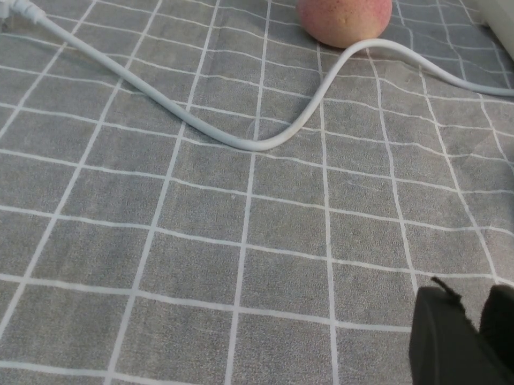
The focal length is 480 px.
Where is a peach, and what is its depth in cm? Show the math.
Pixel: (341, 22)
Edge pixels: (301, 24), (387, 24)
Size in the image = 387 - 301 = 86 px
Physical size ~ 7.3 cm
Depth = focal length * physical size / size in the image = 480 * 7.3 / 86 = 40.7 cm
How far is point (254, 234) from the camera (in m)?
0.26
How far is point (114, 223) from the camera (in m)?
0.24
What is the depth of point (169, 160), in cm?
28.1
